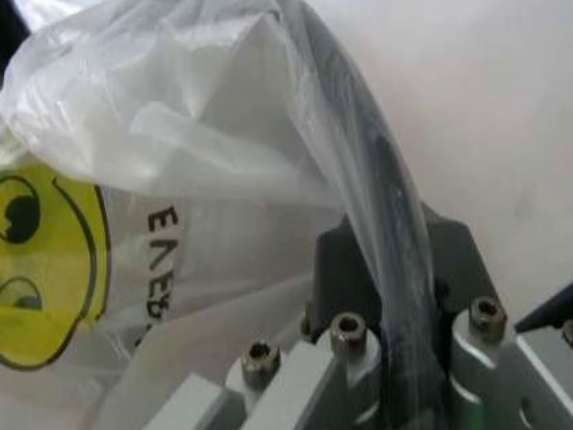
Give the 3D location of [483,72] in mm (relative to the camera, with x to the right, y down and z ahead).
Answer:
(190, -103, 405)

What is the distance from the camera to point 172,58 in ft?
0.424

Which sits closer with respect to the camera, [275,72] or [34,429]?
[275,72]

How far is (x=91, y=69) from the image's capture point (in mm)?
142

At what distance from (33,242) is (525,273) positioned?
0.467 m

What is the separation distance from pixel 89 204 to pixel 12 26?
0.271 metres

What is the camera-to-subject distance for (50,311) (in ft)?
0.617

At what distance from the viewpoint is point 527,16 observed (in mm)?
388

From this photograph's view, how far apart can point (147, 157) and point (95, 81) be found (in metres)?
0.023

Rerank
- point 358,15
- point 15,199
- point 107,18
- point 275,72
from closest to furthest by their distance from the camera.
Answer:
point 275,72 < point 107,18 < point 15,199 < point 358,15

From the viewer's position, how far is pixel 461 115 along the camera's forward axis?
419 millimetres

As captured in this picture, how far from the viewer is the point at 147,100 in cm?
13.6

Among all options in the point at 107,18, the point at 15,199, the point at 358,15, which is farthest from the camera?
the point at 358,15

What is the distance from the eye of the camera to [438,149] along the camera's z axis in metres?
0.430

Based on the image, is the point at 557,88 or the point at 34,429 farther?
the point at 557,88

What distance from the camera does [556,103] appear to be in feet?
1.348

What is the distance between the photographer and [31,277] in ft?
0.615

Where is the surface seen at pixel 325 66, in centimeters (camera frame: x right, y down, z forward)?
(1.0, -2.7, 10.6)

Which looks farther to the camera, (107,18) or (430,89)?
(430,89)

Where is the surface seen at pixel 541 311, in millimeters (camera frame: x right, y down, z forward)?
(295, 84, 479)

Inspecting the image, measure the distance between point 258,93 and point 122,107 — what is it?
4.4 centimetres

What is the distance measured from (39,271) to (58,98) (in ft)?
0.214
